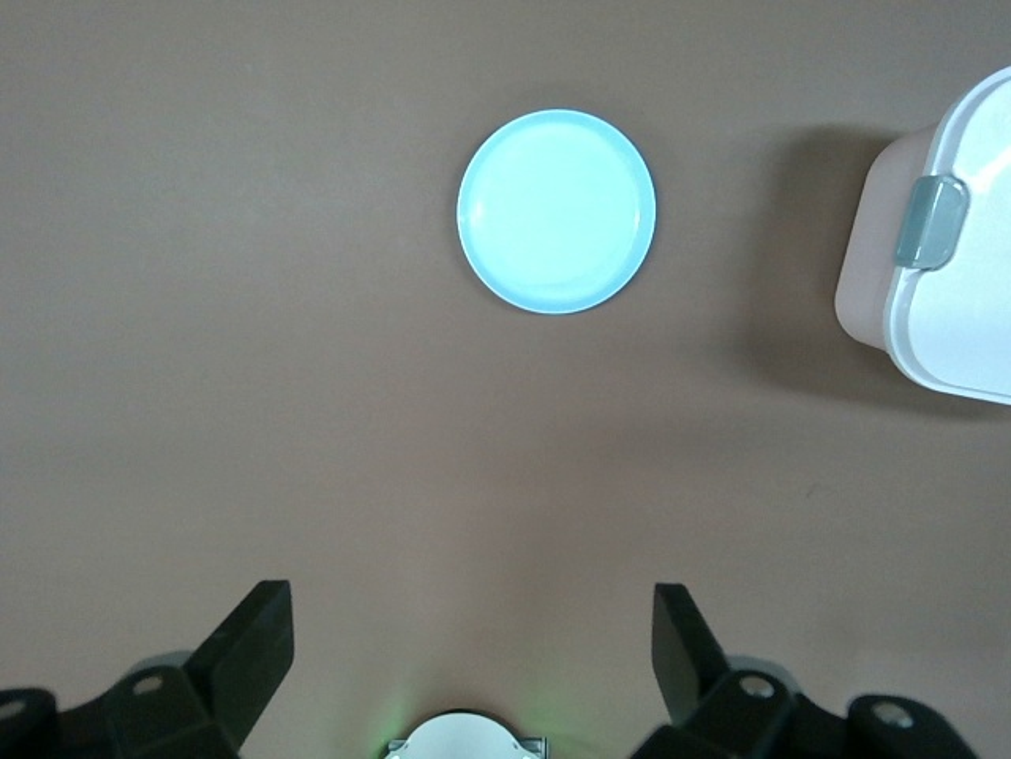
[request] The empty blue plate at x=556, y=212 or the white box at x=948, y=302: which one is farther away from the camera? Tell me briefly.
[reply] the empty blue plate
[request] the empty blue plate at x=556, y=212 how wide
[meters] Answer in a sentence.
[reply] My estimate is 0.187 metres.
